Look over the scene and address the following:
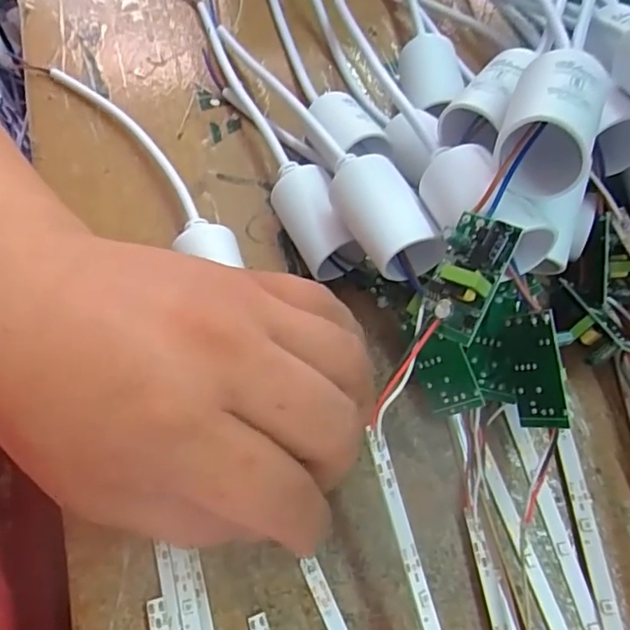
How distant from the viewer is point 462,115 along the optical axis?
0.19 metres

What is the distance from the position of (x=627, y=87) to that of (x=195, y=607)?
243 mm

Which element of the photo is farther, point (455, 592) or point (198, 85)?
point (198, 85)

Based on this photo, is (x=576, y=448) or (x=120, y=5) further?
(x=120, y=5)

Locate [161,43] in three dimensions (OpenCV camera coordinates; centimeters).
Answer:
(-8.5, -15.0, 30.2)

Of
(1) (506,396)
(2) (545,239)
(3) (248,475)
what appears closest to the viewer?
(3) (248,475)

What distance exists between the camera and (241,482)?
0.14 meters

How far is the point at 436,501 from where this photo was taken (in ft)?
0.66

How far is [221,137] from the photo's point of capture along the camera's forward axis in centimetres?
27.5

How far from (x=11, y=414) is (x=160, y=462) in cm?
4.6

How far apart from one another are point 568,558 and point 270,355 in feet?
0.43

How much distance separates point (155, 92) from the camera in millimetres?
293

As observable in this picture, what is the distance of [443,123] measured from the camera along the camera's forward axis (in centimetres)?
19.9

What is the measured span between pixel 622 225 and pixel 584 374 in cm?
6.0

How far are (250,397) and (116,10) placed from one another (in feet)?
0.91

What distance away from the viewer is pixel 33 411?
0.14 m

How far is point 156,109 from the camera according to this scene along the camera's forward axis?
0.29m

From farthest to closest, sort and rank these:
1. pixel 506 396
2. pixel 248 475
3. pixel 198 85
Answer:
1. pixel 198 85
2. pixel 506 396
3. pixel 248 475

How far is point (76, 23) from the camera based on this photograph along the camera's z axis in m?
0.30

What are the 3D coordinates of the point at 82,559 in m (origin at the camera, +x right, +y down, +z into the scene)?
(-0.083, 0.087, 0.195)

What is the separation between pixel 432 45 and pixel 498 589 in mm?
238

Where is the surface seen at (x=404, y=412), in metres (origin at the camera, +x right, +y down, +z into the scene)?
(0.035, 0.038, 0.215)
